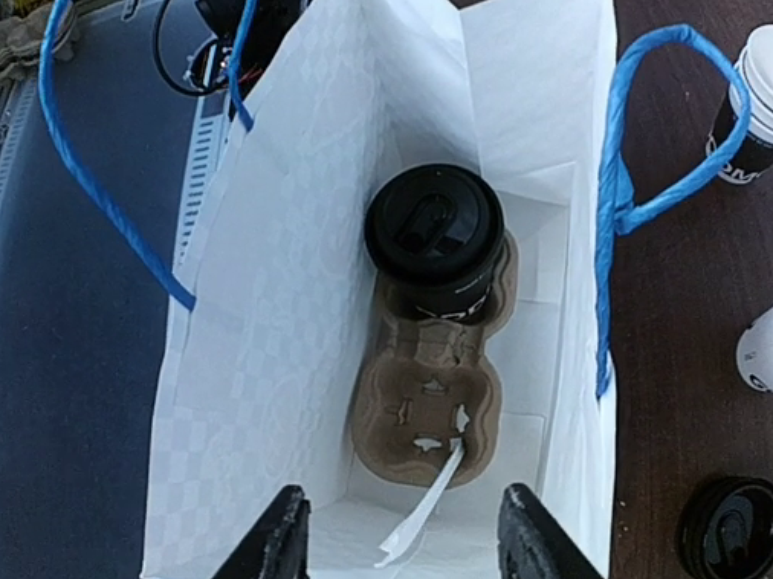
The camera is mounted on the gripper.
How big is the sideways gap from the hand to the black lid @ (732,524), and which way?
right: 25.5 cm

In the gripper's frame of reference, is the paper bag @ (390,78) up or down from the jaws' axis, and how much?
up: 5.2 cm

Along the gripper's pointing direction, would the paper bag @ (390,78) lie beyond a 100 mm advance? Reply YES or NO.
YES

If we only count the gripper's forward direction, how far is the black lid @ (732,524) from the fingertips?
approx. 12.0 cm

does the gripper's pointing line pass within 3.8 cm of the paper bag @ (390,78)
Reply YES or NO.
NO

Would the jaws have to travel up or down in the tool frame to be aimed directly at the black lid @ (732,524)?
down

